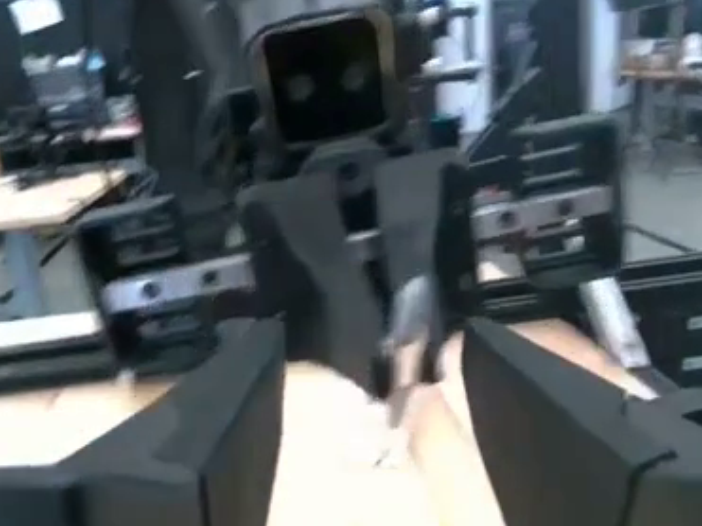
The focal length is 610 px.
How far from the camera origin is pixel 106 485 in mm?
39

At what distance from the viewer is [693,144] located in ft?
15.139

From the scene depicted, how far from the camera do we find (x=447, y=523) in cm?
36.1

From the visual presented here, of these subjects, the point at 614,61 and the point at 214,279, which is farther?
the point at 614,61

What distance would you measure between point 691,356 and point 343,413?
0.387 m

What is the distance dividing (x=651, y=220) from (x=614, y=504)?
374.6cm

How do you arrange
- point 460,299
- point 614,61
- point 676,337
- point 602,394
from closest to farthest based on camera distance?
point 602,394, point 460,299, point 676,337, point 614,61

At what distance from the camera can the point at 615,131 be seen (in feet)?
0.671

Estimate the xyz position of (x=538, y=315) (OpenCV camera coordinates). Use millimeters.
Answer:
(183, 51, 613)

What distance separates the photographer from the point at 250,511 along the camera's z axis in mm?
81

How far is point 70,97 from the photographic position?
385.3cm

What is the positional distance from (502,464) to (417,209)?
0.097 meters

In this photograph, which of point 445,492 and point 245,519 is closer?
point 245,519

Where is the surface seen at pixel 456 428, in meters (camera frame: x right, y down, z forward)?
(0.076, 0.119, 0.449)

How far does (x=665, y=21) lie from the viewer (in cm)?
447.7

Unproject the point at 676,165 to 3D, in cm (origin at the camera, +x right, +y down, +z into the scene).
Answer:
(236.4, -71.3, 453.0)

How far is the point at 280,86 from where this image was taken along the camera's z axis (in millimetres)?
202

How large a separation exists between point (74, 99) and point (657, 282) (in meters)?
3.949

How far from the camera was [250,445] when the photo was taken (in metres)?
0.079

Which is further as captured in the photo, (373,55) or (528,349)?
(373,55)

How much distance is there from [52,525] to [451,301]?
0.516 feet

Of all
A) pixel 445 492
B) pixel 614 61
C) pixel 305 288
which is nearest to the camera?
pixel 305 288

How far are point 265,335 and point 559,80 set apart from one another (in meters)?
0.512
